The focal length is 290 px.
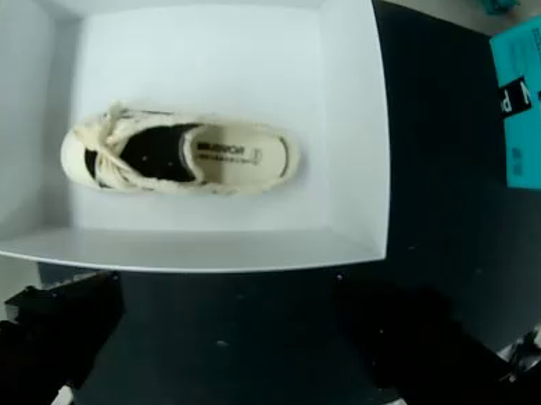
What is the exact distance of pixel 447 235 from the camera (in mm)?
404

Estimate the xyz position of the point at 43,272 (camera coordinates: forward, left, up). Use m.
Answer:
(0.312, 0.310, -0.109)

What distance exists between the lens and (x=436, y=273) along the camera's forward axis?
0.407m

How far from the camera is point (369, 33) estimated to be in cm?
21.9

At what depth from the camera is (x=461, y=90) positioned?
38.8 cm

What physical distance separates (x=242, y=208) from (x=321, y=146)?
12.3 cm

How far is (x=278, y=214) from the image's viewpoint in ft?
1.158

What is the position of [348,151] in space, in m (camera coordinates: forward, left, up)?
(0.294, -0.082, 0.051)

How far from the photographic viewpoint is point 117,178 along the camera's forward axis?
0.243m

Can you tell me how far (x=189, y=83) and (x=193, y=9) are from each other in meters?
0.109

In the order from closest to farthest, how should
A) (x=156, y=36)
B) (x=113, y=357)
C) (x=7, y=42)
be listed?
(x=7, y=42) → (x=156, y=36) → (x=113, y=357)

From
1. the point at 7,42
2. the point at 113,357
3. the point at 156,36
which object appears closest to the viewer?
the point at 7,42

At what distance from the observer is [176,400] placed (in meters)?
0.362

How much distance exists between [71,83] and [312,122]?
319 mm

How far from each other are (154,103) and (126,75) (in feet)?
0.180

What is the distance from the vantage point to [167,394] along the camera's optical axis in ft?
1.176

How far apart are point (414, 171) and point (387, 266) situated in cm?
13.8

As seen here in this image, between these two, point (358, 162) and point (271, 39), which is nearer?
point (358, 162)

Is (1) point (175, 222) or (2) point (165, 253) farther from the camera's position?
(1) point (175, 222)

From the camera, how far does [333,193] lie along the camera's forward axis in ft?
1.132

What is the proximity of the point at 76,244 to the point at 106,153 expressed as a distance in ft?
0.315

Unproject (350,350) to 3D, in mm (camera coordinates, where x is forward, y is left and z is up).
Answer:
(394, -127, -223)

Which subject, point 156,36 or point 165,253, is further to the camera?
point 156,36
